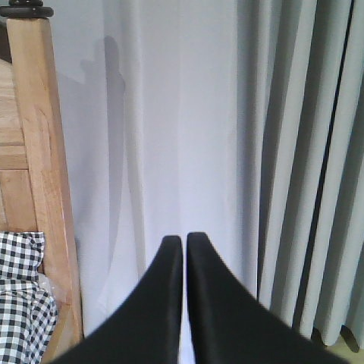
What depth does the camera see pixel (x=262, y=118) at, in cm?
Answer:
93.3 cm
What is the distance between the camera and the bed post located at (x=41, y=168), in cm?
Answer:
77.3 cm
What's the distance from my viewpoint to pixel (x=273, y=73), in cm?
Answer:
94.5 cm
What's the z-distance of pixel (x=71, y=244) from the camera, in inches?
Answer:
34.5 in
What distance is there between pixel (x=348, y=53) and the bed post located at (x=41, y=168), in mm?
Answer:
749 mm
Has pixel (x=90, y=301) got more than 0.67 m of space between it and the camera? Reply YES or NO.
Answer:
YES
